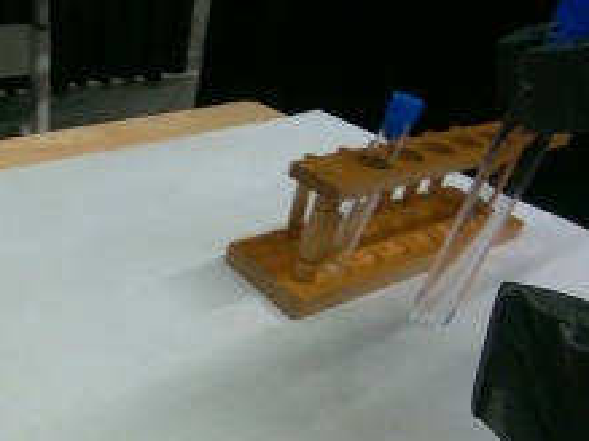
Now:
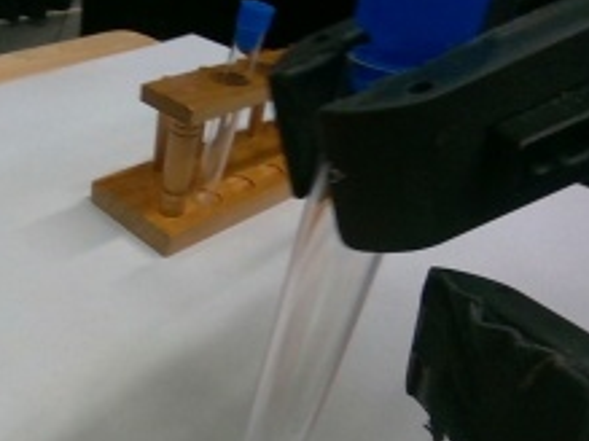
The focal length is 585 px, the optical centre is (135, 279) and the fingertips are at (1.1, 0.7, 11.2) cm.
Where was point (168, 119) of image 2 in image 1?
[309, 193]
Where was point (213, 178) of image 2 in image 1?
[345, 251]
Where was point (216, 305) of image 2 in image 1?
[342, 371]
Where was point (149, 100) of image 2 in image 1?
[296, 176]
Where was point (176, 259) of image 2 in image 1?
[304, 323]
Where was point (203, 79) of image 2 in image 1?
[348, 161]
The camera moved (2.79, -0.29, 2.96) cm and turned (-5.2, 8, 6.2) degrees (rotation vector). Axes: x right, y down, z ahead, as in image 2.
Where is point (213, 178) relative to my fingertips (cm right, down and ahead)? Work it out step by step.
Match in image 1: (345, 251)
Lens distortion: small
With the camera's turn undone = (345, 251) rotated by (5.2, -8, -6.2) degrees = (251, 182)
Parallax in x = 251 - 213 = 38 px
Pixels from centre = 251 - 135 = 116 px
Depth = (focal length * move right - pixels from centre * move ahead) / parallax = (585 * 2.79 - 116 * 2.96) / 38 = (1632.15 - 343.36) / 38 = 1288.79 / 38 = 33.9 cm
Right of the camera = (x - centre x) * depth / focal length = (213 - 135) * 33.9 / 585 = 4.5 cm
Down from the camera = (y - centre y) * depth / focal length = (178 - 279) * 33.9 / 585 = -5.9 cm
From the fingertips = (right, down, depth) - fingertips = (4.5, -5.9, 33.9) - (1.1, 0.7, 11.2) = (3.4, -6.6, 22.7) cm
Is that point where the fingertips would close? no
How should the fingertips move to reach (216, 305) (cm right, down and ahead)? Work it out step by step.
Match in image 1: (342, 371)
Lens distortion: small
With the camera's turn undone = (342, 371) rotated by (5.2, -8, -6.2) degrees = (258, 297)
Parallax in x = 258 - 216 = 42 px
Pixels from centre = 258 - 135 = 123 px
Depth = (focal length * move right - pixels from centre * move ahead) / parallax = (585 * 2.79 - 123 * 2.96) / 42 = (1632.15 - 364.08) / 42 = 1268.07 / 42 = 30.2 cm
Right of the camera = (x - centre x) * depth / focal length = (216 - 135) * 30.2 / 585 = 4.2 cm
Down from the camera = (y - centre y) * depth / focal length = (305 - 279) * 30.2 / 585 = 1.3 cm
From the fingertips = (right, down, depth) - fingertips = (4.2, 1.3, 30.2) - (1.1, 0.7, 11.2) = (3.1, 0.6, 19.0) cm
Is that point where the fingertips would close? no
